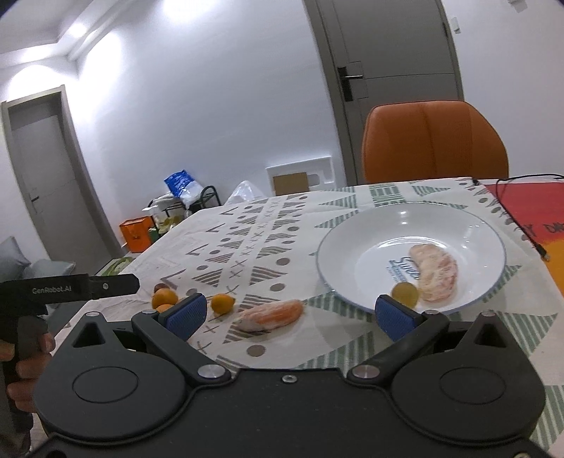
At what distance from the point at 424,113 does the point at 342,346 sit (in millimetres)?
752

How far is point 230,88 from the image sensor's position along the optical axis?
5.227ft

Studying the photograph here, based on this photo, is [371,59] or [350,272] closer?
[350,272]

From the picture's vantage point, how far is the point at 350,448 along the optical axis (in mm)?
34

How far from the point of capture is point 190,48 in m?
1.477

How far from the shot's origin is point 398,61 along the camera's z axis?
1260 millimetres

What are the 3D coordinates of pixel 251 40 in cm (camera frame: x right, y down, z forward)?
(-25.5, -127.5, 139.1)

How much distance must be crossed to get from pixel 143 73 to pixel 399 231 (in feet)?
7.488

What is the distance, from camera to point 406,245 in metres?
0.303

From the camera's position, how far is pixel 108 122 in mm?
1911

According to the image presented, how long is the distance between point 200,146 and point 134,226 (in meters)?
1.073

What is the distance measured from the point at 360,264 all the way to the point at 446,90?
1613mm

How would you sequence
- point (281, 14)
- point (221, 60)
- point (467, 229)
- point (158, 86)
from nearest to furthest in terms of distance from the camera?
point (467, 229), point (281, 14), point (221, 60), point (158, 86)

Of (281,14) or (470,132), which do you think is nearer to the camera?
(470,132)

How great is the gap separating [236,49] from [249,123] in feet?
1.813

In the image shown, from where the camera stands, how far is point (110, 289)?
189 mm

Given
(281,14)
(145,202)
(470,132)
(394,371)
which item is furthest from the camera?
(145,202)

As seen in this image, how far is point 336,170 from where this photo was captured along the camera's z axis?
1.713m

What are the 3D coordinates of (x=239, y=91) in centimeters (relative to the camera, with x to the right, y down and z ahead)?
(-34.2, -96.8, 159.4)

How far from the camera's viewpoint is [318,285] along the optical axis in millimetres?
291

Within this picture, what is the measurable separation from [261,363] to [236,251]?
21.8 cm

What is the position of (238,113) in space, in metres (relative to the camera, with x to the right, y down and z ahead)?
(-0.352, -0.828, 1.675)

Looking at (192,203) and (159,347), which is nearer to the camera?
(159,347)
